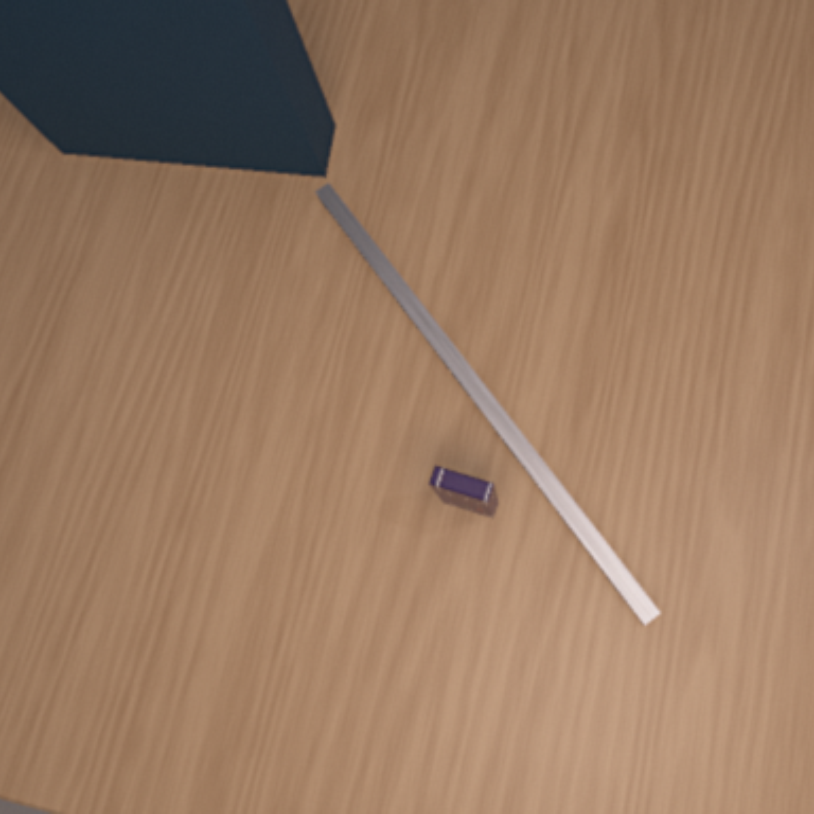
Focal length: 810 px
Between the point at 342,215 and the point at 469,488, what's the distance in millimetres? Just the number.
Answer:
164
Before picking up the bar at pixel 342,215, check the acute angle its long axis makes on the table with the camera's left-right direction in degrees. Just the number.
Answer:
55
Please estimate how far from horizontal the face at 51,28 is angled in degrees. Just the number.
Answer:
90
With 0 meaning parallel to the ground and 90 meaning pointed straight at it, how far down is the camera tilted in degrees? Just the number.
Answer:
73
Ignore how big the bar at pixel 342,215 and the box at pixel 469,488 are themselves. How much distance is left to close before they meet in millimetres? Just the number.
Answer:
18
